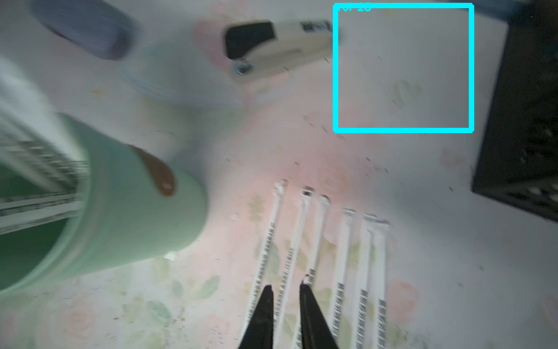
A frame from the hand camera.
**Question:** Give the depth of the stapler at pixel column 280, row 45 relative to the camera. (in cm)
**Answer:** about 26.1 cm

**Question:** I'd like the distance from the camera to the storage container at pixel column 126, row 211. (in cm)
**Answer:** about 13.9 cm

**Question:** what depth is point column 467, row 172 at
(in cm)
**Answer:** about 25.3 cm

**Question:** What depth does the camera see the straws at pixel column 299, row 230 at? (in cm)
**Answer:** about 24.9 cm

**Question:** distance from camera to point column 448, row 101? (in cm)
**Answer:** about 27.1 cm

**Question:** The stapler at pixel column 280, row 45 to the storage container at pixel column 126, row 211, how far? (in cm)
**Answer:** about 25.0 cm

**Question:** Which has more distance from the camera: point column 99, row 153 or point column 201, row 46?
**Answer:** point column 201, row 46

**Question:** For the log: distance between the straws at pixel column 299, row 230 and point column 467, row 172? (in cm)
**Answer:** about 22.8 cm

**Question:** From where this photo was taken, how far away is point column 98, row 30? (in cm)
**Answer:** about 28.9 cm

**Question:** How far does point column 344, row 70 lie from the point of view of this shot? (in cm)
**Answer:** about 28.8 cm

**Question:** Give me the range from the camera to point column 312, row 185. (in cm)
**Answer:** about 26.0 cm

